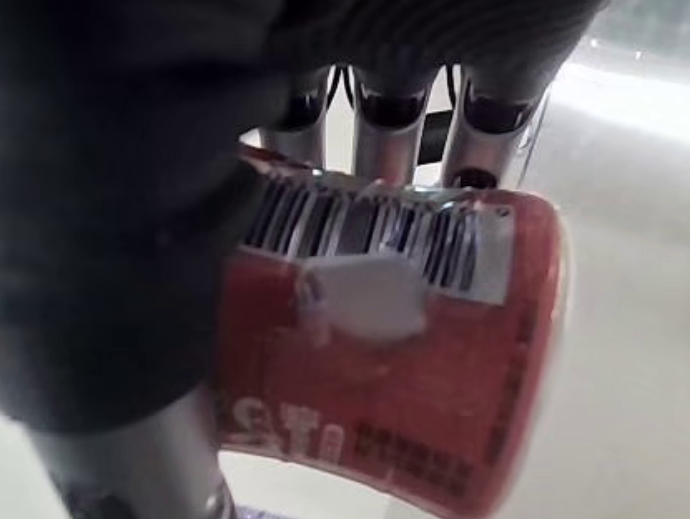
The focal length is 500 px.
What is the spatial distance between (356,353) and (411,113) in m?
0.079

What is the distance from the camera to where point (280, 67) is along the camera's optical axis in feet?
0.211

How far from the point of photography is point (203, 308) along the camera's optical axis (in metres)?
0.066

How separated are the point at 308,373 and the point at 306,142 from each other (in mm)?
81

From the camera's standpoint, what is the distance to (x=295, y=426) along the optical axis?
0.088 metres

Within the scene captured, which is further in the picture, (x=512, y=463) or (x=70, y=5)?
(x=512, y=463)

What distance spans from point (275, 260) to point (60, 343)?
0.129 ft

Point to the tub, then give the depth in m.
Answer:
(416,368), 0.087 m

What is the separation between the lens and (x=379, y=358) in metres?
0.087

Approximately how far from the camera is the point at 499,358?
8.6 cm

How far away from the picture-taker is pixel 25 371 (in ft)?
0.188

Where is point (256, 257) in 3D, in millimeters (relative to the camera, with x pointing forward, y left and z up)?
(88, 16, 0)

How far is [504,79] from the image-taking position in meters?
0.107

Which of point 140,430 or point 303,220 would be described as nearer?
point 140,430

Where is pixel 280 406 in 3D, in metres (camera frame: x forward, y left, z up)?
(0.087, 0.012, -0.026)

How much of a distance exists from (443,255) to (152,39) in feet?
0.198

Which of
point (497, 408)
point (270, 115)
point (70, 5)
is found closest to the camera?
point (70, 5)

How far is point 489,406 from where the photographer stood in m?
0.086
